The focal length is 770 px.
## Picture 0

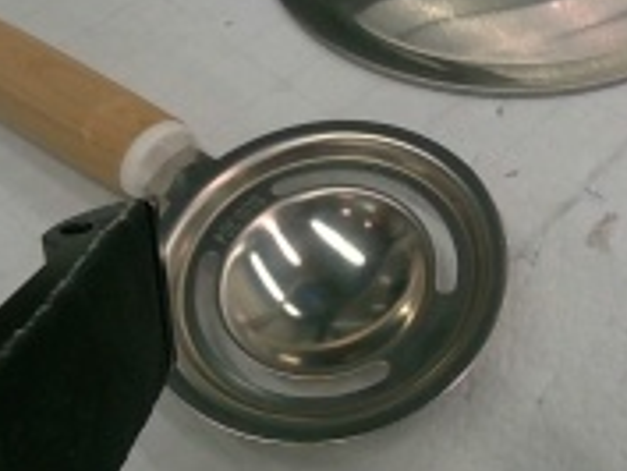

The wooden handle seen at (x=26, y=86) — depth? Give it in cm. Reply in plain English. The depth is 18.4 cm.
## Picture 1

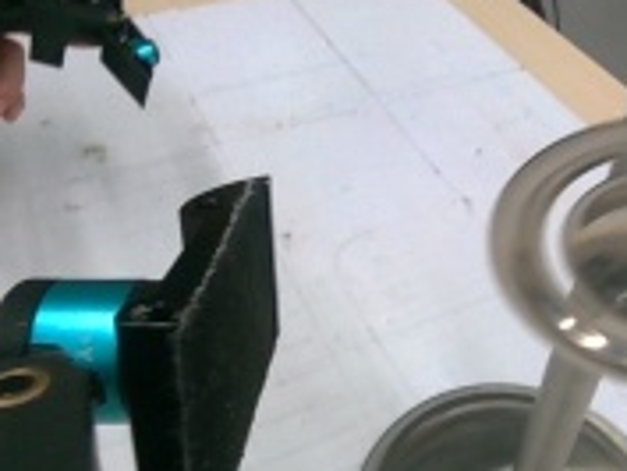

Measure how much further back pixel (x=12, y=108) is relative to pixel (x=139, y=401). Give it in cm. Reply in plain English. Looks like 38.6 cm.
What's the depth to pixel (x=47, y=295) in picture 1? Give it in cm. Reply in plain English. Looks like 8.1 cm.
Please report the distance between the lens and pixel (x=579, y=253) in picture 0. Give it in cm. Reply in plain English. It's roughly 15.5 cm from the lens.
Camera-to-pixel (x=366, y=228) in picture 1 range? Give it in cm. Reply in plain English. It's roughly 48.0 cm from the lens.
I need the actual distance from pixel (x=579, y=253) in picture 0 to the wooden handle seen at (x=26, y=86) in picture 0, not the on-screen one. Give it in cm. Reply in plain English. 13.0 cm or so.
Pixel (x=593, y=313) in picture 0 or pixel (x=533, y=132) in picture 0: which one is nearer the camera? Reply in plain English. Should be pixel (x=593, y=313) in picture 0.
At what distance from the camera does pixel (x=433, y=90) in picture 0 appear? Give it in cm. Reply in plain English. The depth is 19.0 cm.
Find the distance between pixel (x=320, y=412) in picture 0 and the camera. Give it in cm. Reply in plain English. 14.3 cm, roughly.
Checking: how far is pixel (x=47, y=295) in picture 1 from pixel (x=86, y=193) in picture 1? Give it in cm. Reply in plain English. Best guess: 44.4 cm.
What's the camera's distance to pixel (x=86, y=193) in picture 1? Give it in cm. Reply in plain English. Approximately 50.8 cm.
